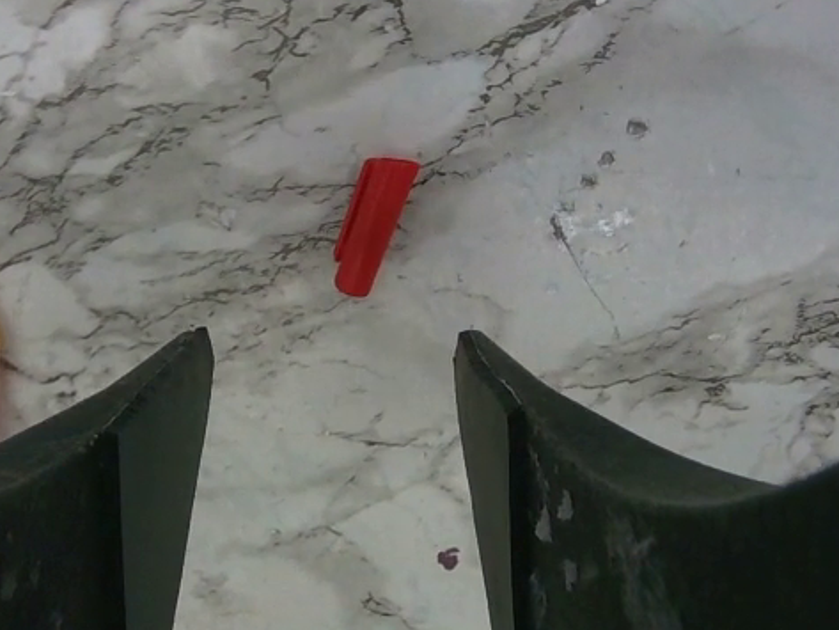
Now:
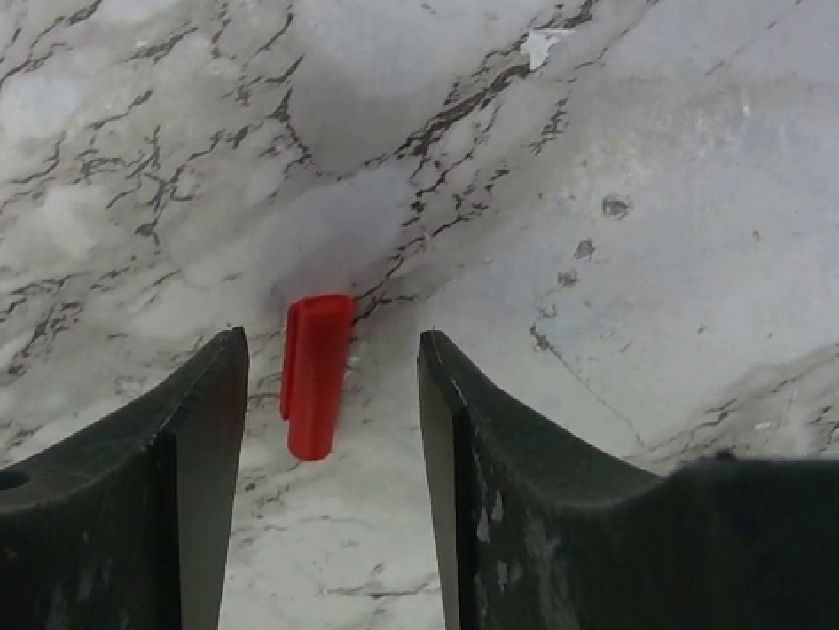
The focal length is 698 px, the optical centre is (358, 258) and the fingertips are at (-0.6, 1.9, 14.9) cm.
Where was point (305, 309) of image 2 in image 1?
[376, 168]
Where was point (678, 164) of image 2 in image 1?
[691, 102]
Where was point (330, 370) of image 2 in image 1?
[384, 224]
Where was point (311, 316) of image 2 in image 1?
[382, 170]
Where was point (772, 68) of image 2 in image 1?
[773, 40]
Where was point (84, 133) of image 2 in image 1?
out of view
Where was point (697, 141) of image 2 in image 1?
[709, 86]
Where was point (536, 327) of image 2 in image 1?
[555, 218]
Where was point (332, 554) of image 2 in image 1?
[341, 398]
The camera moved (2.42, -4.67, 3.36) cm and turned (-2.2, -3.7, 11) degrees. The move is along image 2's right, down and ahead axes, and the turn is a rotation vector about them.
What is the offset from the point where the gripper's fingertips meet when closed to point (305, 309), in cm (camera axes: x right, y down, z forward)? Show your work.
Match in image 1: (376, 168)
Lens distortion: small
Corrected for the turn = (376, 168) rotated by (2.2, 3.7, -11) degrees = (401, 134)
Parallax in y = 134 − 309 = -175 px
Pixels from centre = 134 − 258 = -124 px
Depth = (focal length × move down − pixels from centre × move ahead) ÷ parallax = (698 × (-4.67) − (-124) × 3.36) ÷ (-175) = (-3259.66 − (-416.64)) ÷ (-175) = -2843.02 ÷ (-175) = 16.2 cm
Right of the camera = (x − centre x) × depth ÷ focal length = (305 − 358) × 16.2 ÷ 698 = -1.2 cm
Down from the camera = (y − centre y) × depth ÷ focal length = (309 − 258) × 16.2 ÷ 698 = 1.2 cm
Offset = (right, down, depth) − fingertips = (-1.2, 1.2, 16.2) − (-0.6, 1.9, 14.9) = (-0.6, -0.7, 1.3) cm
Between the fingers? maybe
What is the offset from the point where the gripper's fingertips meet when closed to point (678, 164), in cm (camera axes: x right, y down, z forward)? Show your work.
Match in image 1: (691, 102)
Lens distortion: small
Corrected for the turn = (691, 102) rotated by (2.2, 3.7, -11) degrees = (711, 0)
Parallax in y = 0 − 164 = -164 px
Pixels from centre = 0 − 258 = -258 px
Depth = (focal length × move down − pixels from centre × move ahead) ÷ parallax = (698 × (-4.67) − (-258) × 3.36) ÷ (-164) = (-3259.66 − (-866.88)) ÷ (-164) = -2392.78 ÷ (-164) = 14.6 cm
Right of the camera = (x − centre x) × depth ÷ focal length = (678 − 358) × 14.6 ÷ 698 = 6.7 cm
Down from the camera = (y − centre y) × depth ÷ focal length = (164 − 258) × 14.6 ÷ 698 = -2.0 cm
Offset = (right, down, depth) − fingertips = (6.7, -2.0, 14.6) − (-0.6, 1.9, 14.9) = (7.3, -3.9, -0.3) cm
Between the fingers? no
